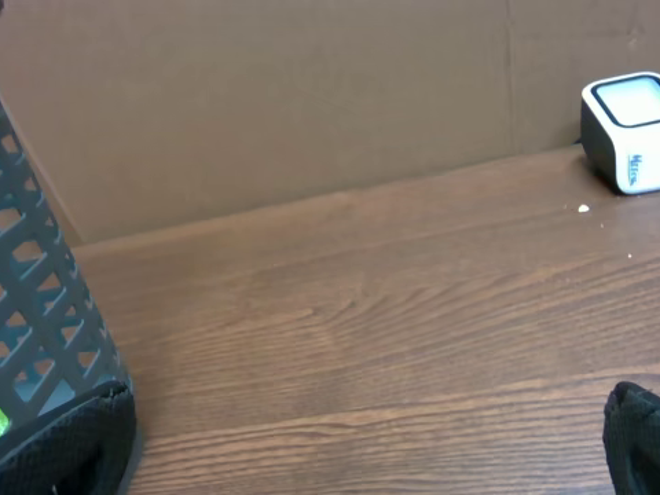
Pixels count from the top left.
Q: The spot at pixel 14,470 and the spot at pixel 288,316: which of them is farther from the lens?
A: spot at pixel 288,316
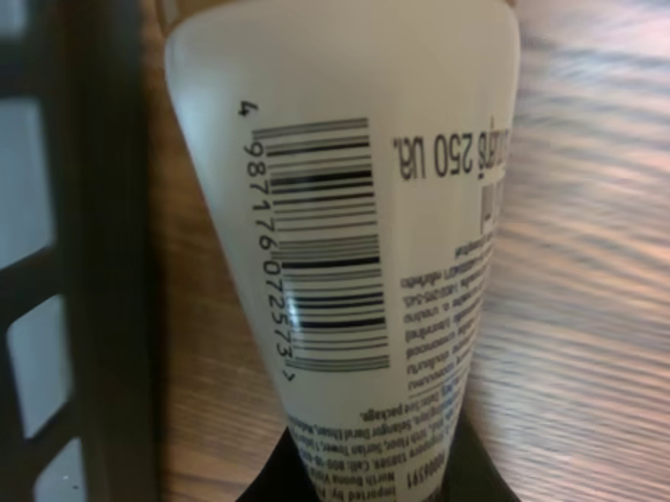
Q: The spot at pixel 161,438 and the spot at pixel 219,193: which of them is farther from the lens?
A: spot at pixel 161,438
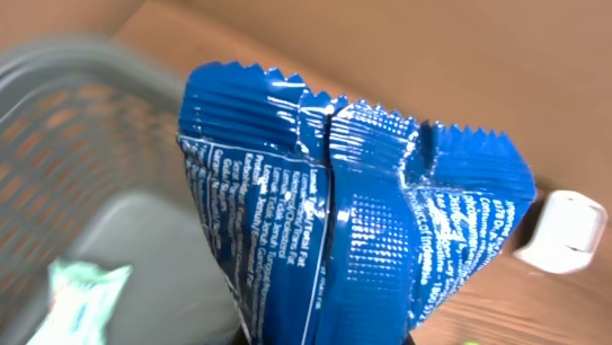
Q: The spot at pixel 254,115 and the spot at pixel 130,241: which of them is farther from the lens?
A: spot at pixel 130,241
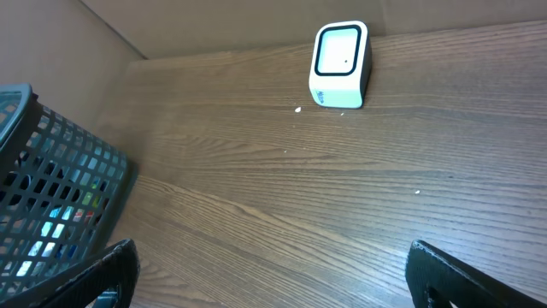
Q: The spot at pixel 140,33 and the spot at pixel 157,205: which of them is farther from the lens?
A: spot at pixel 140,33
